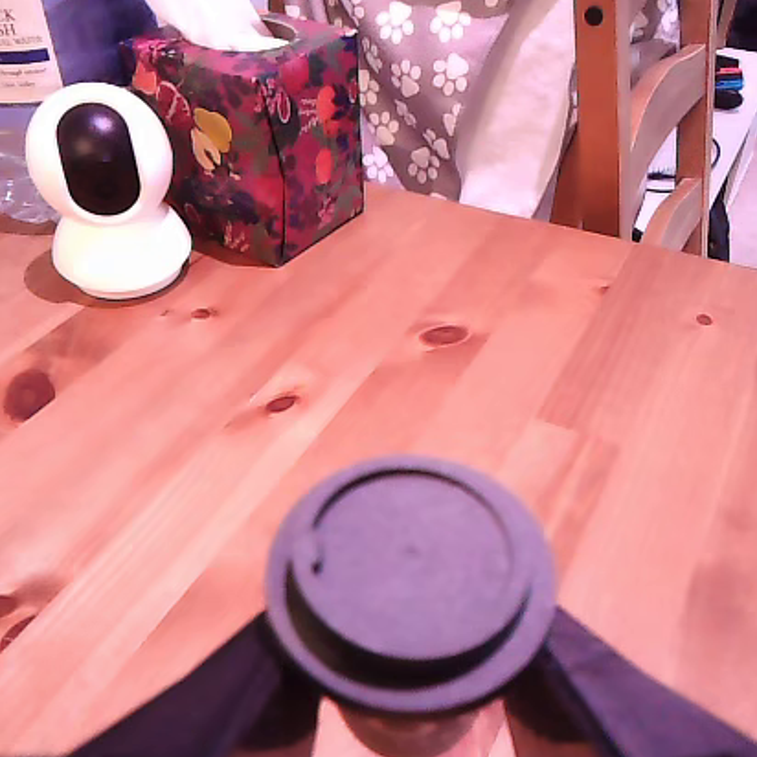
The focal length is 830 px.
| the wooden chair depth estimate | 65.4 centimeters. |
| the round dark purple coffee capsule breadth | 3.3 centimeters. |
| camera-to-round dark purple coffee capsule distance | 9.0 centimeters. |
| depth to the table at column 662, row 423 | 42.1 centimeters. |
| distance the wooden chair at column 644, row 96 to the table | 34.9 centimeters. |
